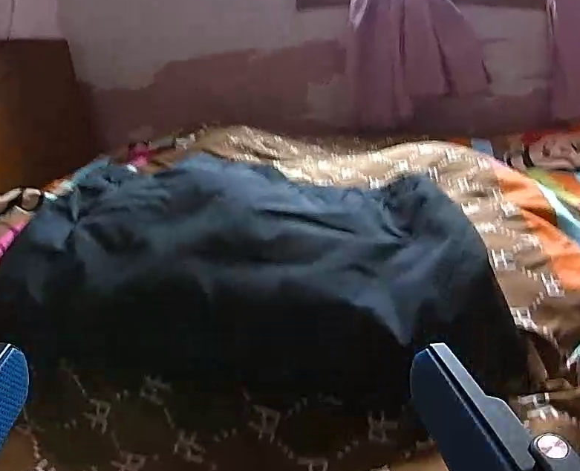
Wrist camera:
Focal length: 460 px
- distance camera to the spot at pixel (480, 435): 8.2 cm
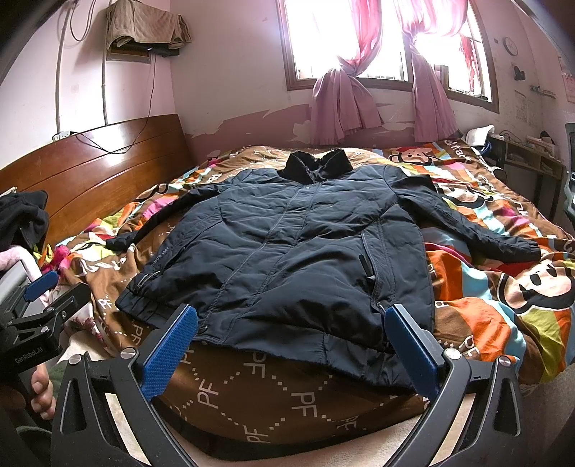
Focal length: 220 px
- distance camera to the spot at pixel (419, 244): 32.4 cm
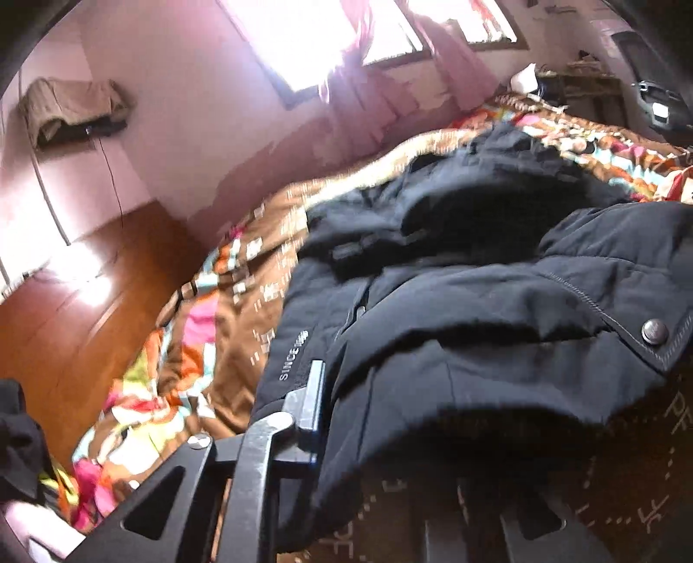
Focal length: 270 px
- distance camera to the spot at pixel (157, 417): 37.2 cm
